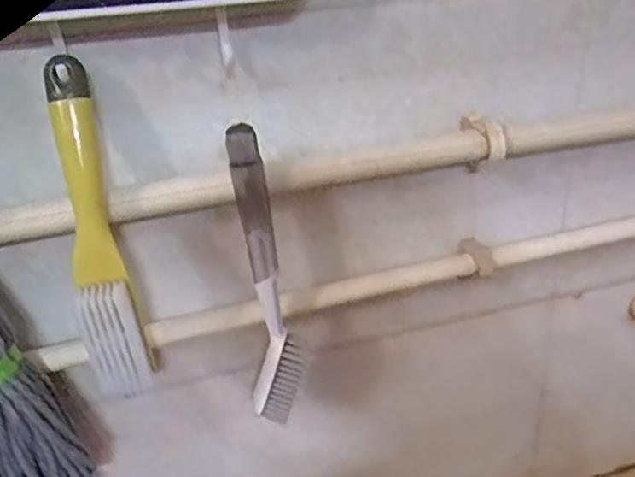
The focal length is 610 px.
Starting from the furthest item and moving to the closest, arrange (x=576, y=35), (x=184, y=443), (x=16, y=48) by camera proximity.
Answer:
(x=184, y=443) > (x=576, y=35) > (x=16, y=48)

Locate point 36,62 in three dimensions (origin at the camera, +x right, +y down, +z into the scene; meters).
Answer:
(-0.182, -0.114, 0.397)

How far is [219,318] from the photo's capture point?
500 mm

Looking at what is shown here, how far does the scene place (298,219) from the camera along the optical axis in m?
0.505

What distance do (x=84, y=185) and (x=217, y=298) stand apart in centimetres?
15.9

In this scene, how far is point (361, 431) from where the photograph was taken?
63.7cm

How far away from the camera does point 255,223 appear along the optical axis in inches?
17.42

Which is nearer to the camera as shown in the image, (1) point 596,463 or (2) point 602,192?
(2) point 602,192

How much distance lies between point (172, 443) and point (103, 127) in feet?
0.992

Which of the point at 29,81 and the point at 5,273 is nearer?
the point at 29,81

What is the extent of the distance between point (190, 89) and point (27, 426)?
0.256m

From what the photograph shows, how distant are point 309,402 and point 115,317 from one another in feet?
0.828

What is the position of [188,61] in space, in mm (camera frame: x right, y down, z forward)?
(-90, -123, 428)

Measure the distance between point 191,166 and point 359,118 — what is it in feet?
0.446

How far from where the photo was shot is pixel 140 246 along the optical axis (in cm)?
47.7

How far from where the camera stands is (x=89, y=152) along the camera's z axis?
0.400 meters

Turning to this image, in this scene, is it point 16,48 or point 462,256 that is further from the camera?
point 462,256

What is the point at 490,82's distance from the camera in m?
0.488

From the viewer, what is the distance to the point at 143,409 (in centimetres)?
54.5

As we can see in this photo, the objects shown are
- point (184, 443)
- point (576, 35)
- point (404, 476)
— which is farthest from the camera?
point (404, 476)

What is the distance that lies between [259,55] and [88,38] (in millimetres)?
114

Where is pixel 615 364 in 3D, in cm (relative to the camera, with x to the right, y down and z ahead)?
(34.1, 14.4, 70.1)

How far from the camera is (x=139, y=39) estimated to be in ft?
1.349
